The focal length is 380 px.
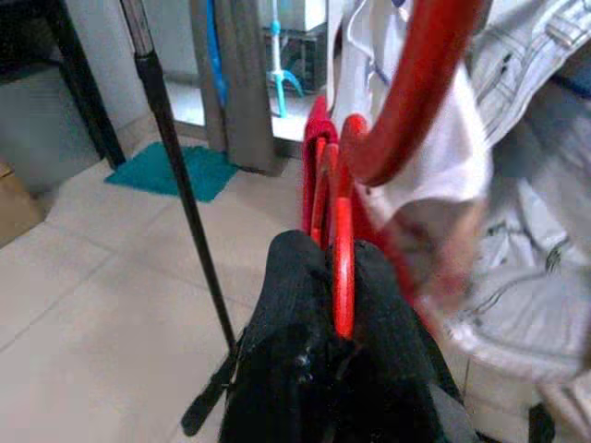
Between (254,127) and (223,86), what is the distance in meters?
0.155

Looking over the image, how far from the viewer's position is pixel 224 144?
127.0 centimetres

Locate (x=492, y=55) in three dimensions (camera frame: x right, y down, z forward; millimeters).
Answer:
(131, -110, 248)

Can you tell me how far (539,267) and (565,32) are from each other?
0.674ft

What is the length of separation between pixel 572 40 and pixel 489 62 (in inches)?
2.04

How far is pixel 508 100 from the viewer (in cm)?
24.0

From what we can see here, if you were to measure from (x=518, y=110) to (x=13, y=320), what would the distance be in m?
1.144

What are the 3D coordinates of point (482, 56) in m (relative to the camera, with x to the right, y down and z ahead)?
(0.128, -0.112, 0.256)

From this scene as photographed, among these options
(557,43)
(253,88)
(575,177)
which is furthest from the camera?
(253,88)

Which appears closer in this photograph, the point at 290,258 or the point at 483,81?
the point at 290,258

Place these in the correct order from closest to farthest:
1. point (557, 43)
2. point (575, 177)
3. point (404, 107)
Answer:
1. point (404, 107)
2. point (557, 43)
3. point (575, 177)

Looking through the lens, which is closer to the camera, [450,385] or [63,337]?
[450,385]

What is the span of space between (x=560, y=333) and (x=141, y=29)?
513mm

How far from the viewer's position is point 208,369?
0.796 metres

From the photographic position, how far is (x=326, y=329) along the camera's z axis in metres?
0.060

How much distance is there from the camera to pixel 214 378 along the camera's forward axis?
776 mm

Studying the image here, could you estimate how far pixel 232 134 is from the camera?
1.215 meters

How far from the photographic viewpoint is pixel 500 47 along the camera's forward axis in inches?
9.57

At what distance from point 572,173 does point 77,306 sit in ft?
3.418

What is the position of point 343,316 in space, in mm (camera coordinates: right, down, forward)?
(8, 17, 65)

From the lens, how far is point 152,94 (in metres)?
0.445

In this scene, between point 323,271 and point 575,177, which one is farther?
point 575,177

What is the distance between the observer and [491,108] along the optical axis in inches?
9.96
